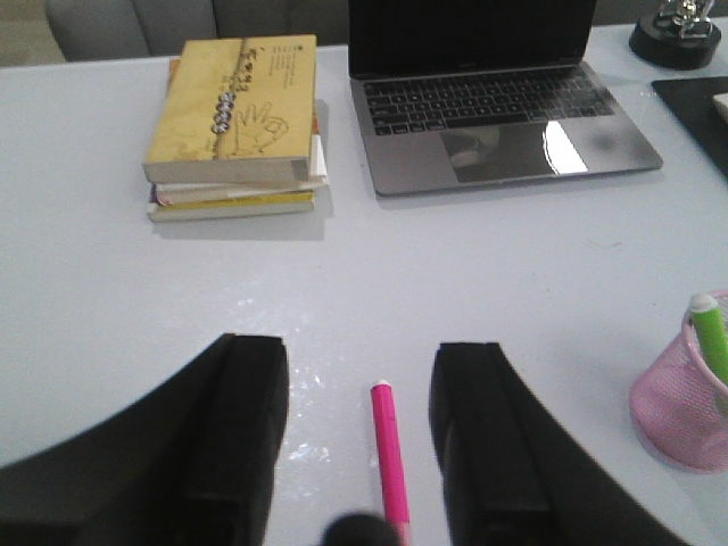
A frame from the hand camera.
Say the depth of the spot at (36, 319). ~0.455 meters
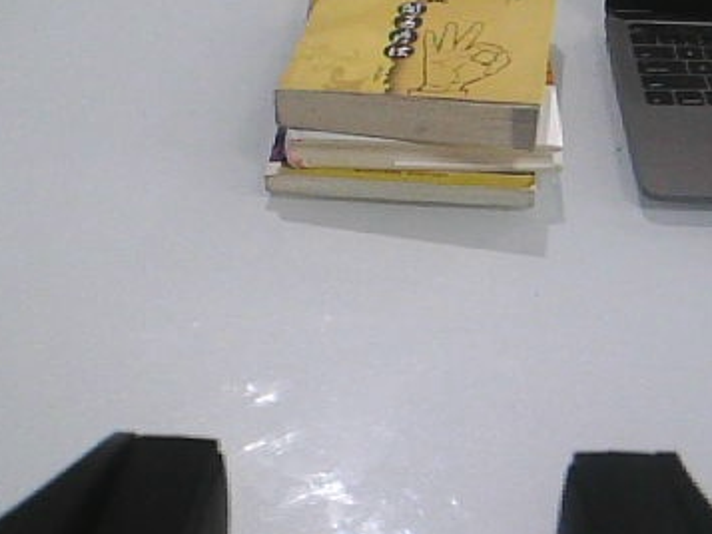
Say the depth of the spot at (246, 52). ~0.682 meters
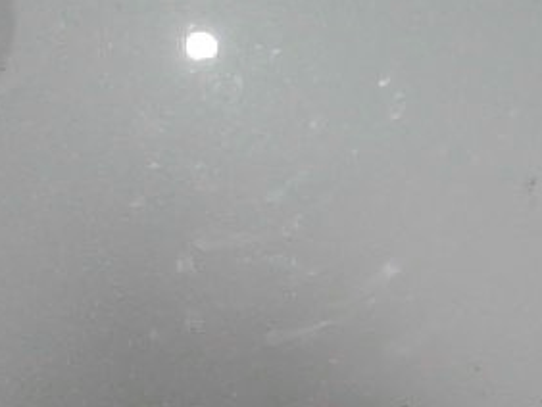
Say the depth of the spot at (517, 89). ~0.361 meters
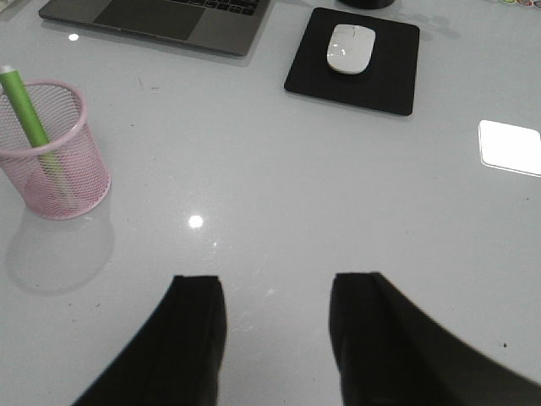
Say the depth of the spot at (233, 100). ~0.515 meters
